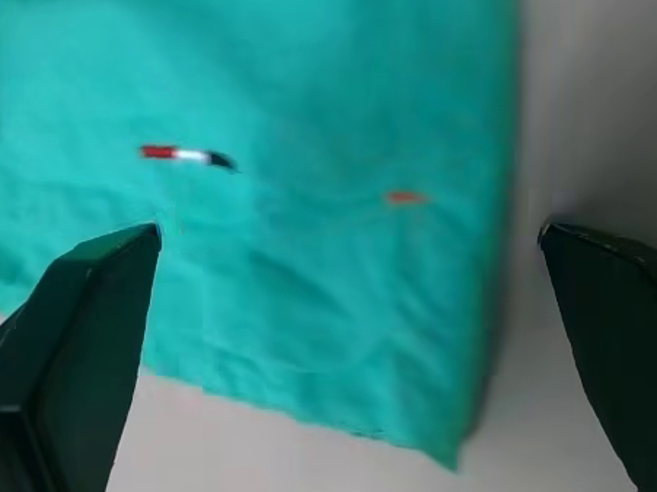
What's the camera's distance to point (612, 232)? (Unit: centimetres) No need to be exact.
9

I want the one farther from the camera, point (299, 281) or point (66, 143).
point (66, 143)

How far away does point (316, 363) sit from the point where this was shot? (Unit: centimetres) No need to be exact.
13

